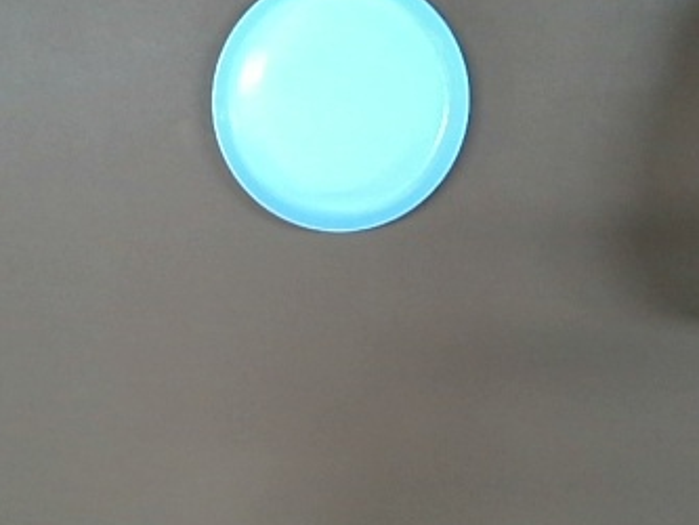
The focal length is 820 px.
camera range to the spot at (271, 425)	65 centimeters
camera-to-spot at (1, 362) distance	64 centimeters
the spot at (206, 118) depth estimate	61 centimeters
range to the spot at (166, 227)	62 centimeters
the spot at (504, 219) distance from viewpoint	63 centimeters
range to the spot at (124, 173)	62 centimeters
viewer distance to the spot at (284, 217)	61 centimeters
